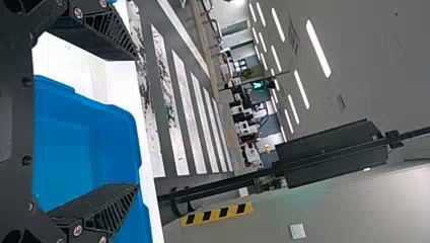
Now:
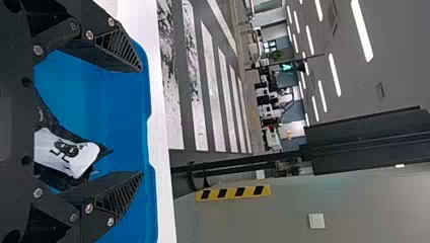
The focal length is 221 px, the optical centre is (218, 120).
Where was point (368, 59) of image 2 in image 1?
[327, 75]
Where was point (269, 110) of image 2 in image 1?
[245, 127]
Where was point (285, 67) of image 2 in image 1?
[256, 85]
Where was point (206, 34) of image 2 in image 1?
[178, 62]
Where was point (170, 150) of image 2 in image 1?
[152, 179]
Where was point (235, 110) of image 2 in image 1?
[213, 131]
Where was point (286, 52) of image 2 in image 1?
[256, 69]
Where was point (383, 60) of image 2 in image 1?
[341, 76]
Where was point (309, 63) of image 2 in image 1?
[278, 79]
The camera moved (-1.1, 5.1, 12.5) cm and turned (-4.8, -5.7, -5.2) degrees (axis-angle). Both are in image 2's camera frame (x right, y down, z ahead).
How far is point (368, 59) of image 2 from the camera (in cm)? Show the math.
Match in image 1: (327, 75)
Lens distortion: small
Without the rotation = (327, 75) rotated by (4.8, 5.7, 5.2) degrees = (363, 64)
Shift in x = 363 − 368 = -5 px, too small to triangulate
Estimated depth ≈ 385.5 cm
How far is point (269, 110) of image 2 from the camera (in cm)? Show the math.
Match in image 1: (245, 127)
Lens distortion: small
Without the rotation = (245, 127) rotated by (4.8, 5.7, 5.2) degrees = (268, 112)
Shift in y = 112 − 110 = 2 px, too small to triangulate
Estimated depth ≈ 807.6 cm
